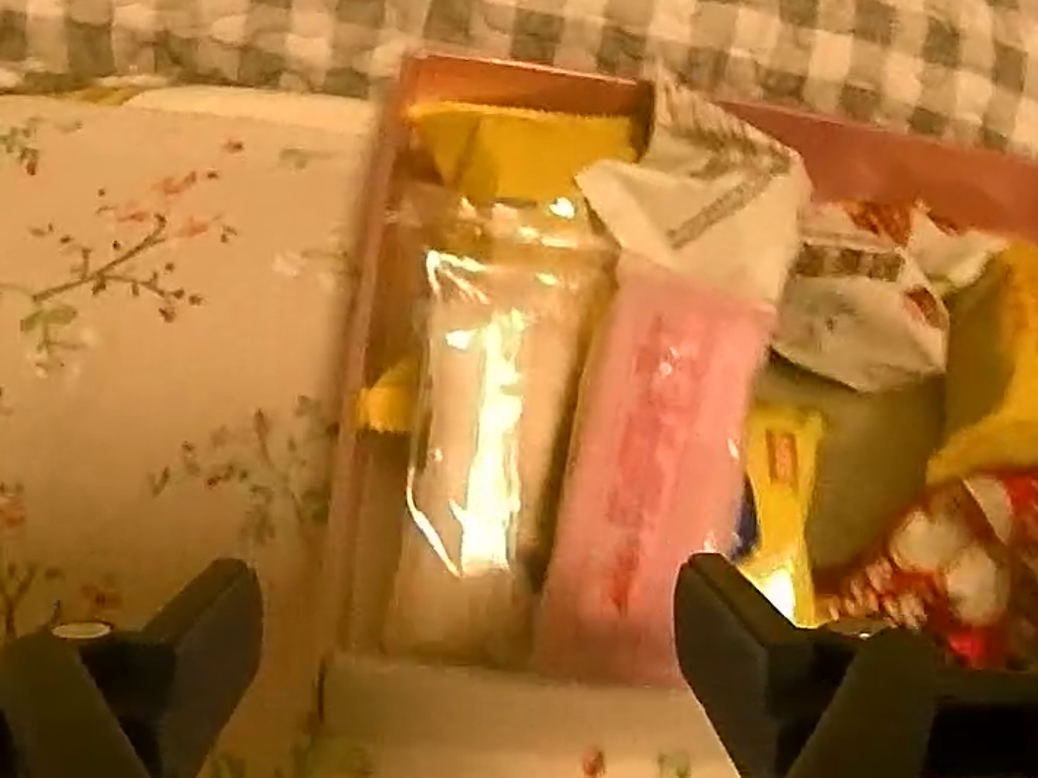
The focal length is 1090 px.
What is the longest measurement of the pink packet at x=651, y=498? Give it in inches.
That's around 3.5 in.
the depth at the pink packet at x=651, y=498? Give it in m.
Its depth is about 0.225 m.
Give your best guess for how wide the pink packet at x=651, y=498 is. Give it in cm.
3.7 cm wide.
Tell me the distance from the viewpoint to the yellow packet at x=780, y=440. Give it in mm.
It's about 258 mm away.
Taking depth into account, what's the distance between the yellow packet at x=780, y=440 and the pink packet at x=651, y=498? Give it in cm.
The distance is about 5.1 cm.
